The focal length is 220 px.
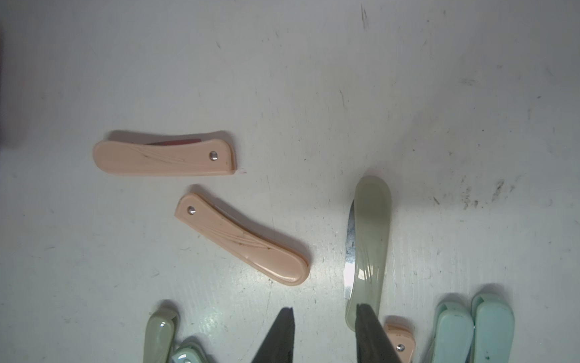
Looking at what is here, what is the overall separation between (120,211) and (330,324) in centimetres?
17.5

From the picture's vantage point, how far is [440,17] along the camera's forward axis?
0.392 feet

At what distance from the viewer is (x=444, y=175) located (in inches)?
5.11

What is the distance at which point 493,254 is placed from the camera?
0.430 feet

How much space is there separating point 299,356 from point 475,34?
225 mm

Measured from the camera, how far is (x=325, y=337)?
16.1cm

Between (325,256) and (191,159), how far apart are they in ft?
0.36

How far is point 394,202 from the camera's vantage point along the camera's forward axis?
13.8cm

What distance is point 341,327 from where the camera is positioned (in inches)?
6.20

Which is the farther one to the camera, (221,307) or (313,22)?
(221,307)

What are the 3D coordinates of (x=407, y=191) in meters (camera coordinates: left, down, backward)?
(-0.073, 0.006, -0.135)

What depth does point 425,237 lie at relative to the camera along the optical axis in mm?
137

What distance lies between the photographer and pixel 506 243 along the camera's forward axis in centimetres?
12.9

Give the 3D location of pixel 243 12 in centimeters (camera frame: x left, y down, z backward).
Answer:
(2.8, -9.5, -13.9)

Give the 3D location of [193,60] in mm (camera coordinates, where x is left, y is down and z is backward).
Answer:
(61, -72, -149)

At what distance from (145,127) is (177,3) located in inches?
3.02

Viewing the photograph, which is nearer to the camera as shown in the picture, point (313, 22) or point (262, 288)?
point (313, 22)

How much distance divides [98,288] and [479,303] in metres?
0.29

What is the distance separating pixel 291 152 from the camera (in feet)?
0.48

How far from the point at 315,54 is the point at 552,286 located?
0.646ft

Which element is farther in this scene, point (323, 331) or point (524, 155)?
point (323, 331)
